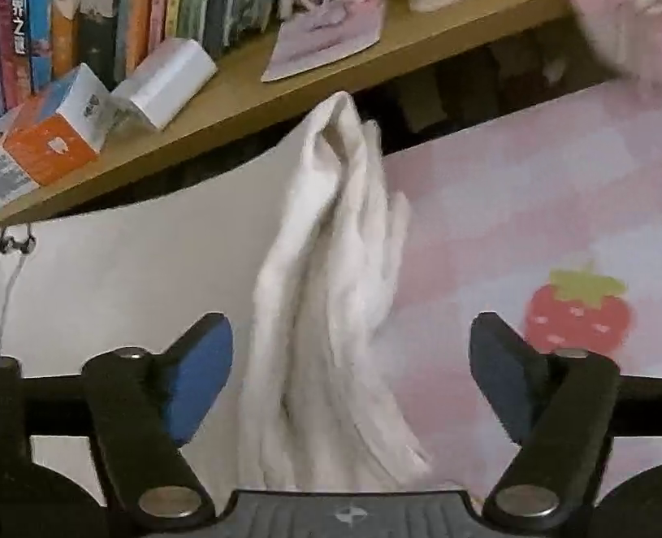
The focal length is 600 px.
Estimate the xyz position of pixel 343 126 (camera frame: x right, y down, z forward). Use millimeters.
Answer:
(5, -53, 223)

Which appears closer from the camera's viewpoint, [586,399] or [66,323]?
[586,399]

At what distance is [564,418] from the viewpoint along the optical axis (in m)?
0.075

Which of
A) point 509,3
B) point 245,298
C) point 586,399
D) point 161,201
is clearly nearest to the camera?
point 586,399

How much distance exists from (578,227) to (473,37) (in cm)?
10.4

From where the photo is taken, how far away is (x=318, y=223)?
0.203 metres

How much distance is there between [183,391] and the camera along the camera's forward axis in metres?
0.097

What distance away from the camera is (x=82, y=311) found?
0.256 m

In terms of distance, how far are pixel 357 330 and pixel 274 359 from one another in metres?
0.028

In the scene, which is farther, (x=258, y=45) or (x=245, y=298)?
(x=258, y=45)

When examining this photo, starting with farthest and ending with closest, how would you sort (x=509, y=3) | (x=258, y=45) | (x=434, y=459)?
(x=258, y=45) → (x=509, y=3) → (x=434, y=459)

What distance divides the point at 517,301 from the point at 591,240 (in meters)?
0.035

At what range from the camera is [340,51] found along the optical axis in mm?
281

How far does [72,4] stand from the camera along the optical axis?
1.083 feet

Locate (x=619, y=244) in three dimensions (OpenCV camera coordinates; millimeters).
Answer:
(101, -6, 197)

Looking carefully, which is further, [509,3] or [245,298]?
[509,3]

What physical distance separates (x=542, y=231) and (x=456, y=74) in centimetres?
19.1

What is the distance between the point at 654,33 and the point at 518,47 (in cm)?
14.7

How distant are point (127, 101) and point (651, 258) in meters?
0.277

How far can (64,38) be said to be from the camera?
34.8cm

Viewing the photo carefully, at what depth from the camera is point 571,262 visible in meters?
0.204

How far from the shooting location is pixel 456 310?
0.715 feet

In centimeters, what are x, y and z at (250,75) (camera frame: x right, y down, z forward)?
(-4.4, -10.4, 31.6)
